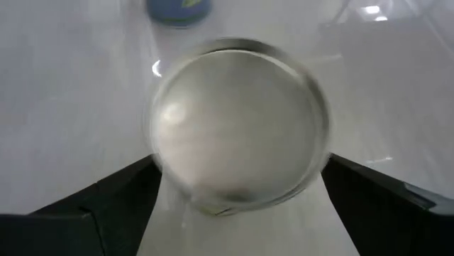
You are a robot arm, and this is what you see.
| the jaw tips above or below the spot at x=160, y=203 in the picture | above |
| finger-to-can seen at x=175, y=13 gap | 162 millimeters |
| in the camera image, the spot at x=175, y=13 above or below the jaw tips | above |
